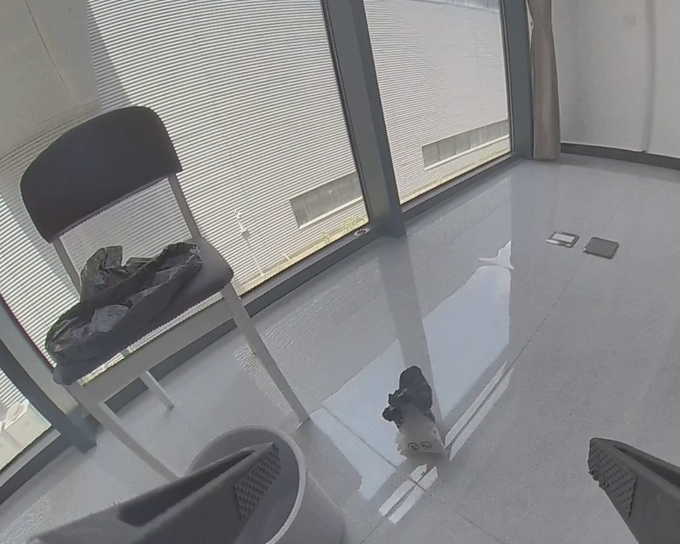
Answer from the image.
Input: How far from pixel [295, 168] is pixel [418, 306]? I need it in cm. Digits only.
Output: 74.2
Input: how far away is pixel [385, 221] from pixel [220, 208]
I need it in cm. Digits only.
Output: 71.5
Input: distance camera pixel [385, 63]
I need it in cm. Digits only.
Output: 139.5
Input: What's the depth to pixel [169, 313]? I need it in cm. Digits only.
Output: 54.7
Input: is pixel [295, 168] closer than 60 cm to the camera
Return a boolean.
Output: false
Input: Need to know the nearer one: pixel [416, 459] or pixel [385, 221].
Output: pixel [416, 459]
